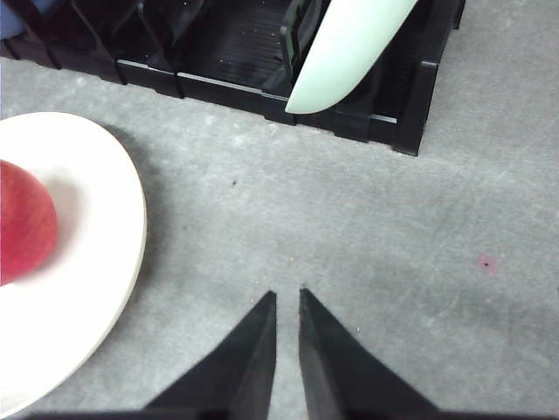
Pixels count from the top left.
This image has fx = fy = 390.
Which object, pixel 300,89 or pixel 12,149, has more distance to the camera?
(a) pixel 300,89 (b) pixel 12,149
(b)
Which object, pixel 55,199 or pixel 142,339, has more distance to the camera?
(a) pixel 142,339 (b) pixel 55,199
(b)
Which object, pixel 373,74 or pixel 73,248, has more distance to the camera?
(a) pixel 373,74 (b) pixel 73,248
(b)
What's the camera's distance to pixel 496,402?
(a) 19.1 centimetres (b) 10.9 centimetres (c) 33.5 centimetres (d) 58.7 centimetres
(a)
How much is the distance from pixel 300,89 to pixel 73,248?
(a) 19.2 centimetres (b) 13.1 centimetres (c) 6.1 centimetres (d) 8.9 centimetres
(a)
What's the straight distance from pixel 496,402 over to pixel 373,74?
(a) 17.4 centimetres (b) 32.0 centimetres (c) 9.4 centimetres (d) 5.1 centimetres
(a)
